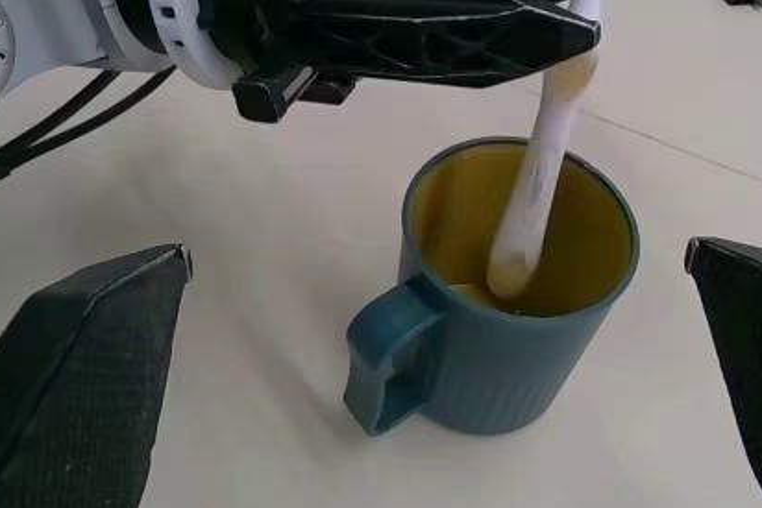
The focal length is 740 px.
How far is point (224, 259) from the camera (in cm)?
33.1
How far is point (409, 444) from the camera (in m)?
0.281
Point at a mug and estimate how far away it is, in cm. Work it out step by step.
Position in the image: (465, 357)
Edges: (400, 264), (587, 344)
Span in pixels = √((587 - 400)² + (344 - 264)²) = 203 px
Physical span ≈ 6.6 cm
Depth = focal length × physical span / span in pixels = 740 × 6.6 / 203 = 24.1 cm
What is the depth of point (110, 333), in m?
0.076
